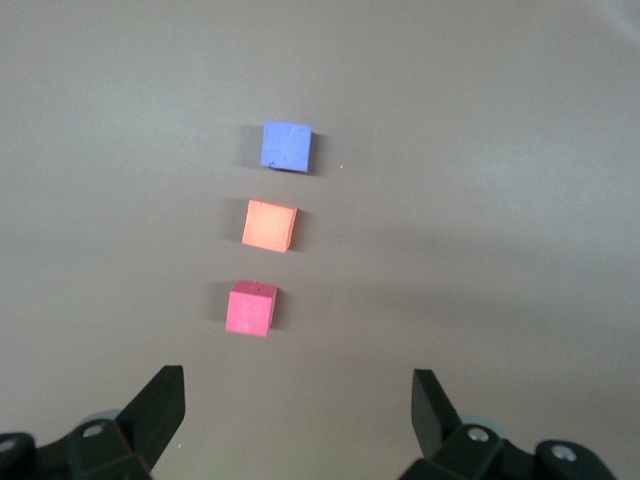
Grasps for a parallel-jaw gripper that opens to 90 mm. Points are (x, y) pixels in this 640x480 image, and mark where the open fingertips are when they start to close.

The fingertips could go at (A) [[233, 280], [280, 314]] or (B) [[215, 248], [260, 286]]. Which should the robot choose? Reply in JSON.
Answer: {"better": "A", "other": "finger_hits_object"}

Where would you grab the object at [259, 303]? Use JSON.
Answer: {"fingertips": [[225, 302], [280, 310]]}

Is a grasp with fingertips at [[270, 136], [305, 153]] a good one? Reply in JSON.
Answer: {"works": false, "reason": "too_narrow"}

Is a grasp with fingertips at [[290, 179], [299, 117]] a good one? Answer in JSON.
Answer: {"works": true}

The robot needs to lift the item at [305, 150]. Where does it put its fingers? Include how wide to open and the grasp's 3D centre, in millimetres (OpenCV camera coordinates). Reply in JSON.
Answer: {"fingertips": [[258, 144], [317, 151]], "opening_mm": 83, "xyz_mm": [-49, -135, 542]}

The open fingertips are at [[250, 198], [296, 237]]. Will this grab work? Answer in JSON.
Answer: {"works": true}

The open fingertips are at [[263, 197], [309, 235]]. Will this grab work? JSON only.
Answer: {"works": false, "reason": "finger_hits_object"}

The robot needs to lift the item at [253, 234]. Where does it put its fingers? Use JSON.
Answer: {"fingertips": [[242, 218], [297, 230]]}

